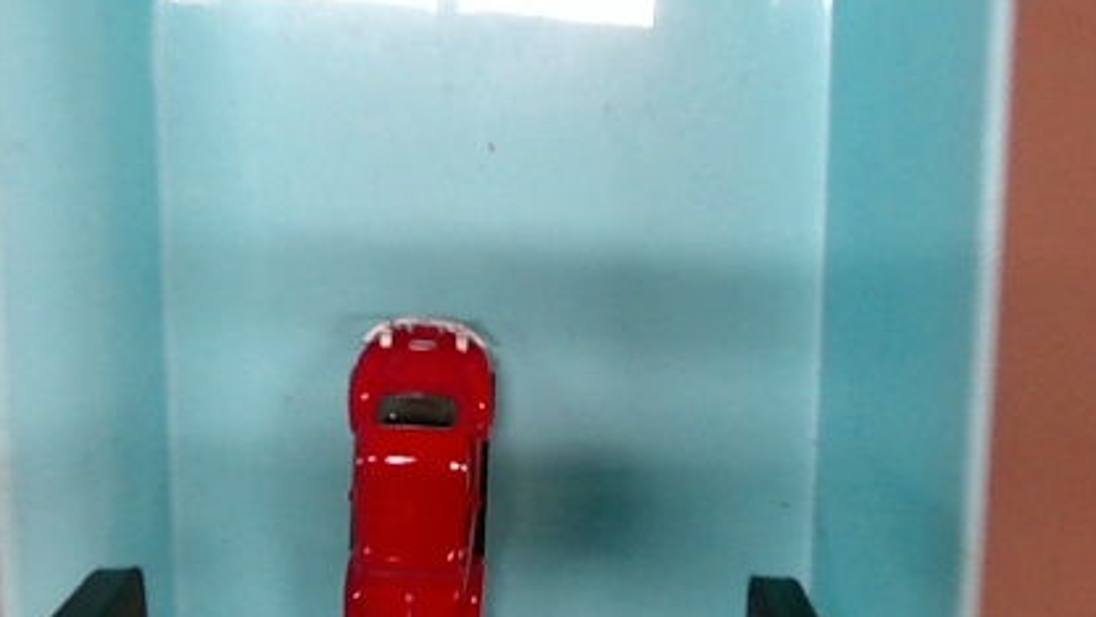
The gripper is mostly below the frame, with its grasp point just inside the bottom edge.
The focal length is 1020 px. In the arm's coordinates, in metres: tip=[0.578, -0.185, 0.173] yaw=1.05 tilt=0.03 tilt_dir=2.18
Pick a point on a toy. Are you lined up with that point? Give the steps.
Toy: at (420, 475)
Where the gripper would land: (476, 384)
Gap right in the picture: about -0.017 m
Gap up in the picture: about -0.025 m
Picture right, in the arm's axes = (cos(yaw), sin(yaw)) = (cos(1.05), sin(1.05)) = (0.498, 0.867)
Picture up, in the arm's axes = (-sin(yaw), cos(yaw)) = (-0.867, 0.498)
Move = gap right * picture right + gap up * picture up = -0.017 * (0.498, 0.867) + (-0.025) * (-0.867, 0.498) = (0.013, -0.027) m
Target = tip + move = (0.578, -0.185) + (0.013, -0.027) = (0.591, -0.212) m
Distance to move = sqrt(0.013^2 + (-0.027)^2) = 0.030 m
Lined up (within 0.02 m)? 0.030 >= 0.02, so no
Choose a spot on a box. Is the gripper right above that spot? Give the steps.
Box: at (915, 257)
Where the gripper would land: (476, 384)
Gap right in the picture: about 0.119 m
Gap up in the picture: about 0.043 m
Picture right, in the arm's axes = (cos(yaw), sin(yaw)) = (cos(1.05), sin(1.05)) = (0.498, 0.867)
Picture up, in the arm's axes = (-sin(yaw), cos(yaw)) = (-0.867, 0.498)
Move = gap right * picture right + gap up * picture up = 0.119 * (0.498, 0.867) + 0.043 * (-0.867, 0.498) = (0.022, 0.125) m
Target = tip + move = (0.578, -0.185) + (0.022, 0.125) = (0.600, -0.060) m
Distance to move = sqrt(0.022^2 + 0.125^2) = 0.127 m
Lined up (within 0.02 m)? 0.127 >= 0.02, so no
